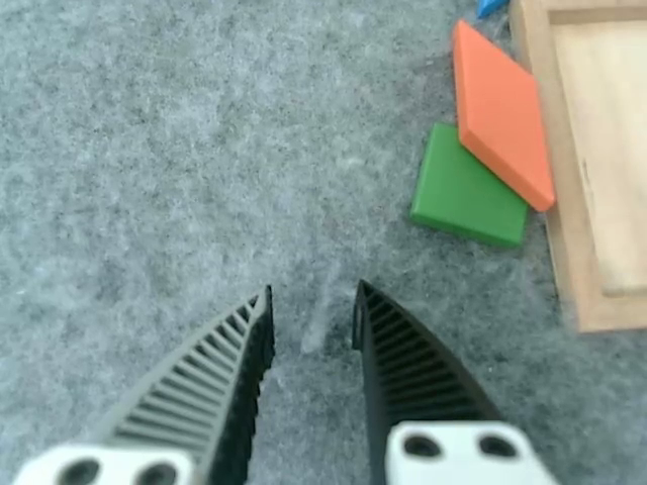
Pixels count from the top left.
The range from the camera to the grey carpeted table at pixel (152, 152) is 16.1 cm.
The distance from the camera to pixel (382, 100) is 16.4 cm.
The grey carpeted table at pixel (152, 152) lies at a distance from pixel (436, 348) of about 11.7 cm.
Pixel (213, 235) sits 15.4 cm from the camera.
